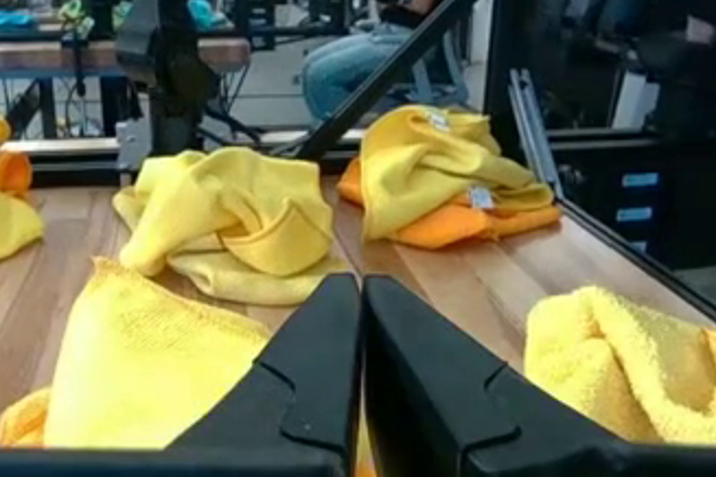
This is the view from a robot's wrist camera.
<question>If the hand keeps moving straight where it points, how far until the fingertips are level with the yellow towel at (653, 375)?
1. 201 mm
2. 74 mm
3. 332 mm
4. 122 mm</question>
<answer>1.</answer>
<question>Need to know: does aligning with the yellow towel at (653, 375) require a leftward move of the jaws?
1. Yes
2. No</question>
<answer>2.</answer>
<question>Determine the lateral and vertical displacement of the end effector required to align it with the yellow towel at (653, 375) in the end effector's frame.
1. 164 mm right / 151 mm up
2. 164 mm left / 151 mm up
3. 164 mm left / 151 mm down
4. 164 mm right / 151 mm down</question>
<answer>4.</answer>
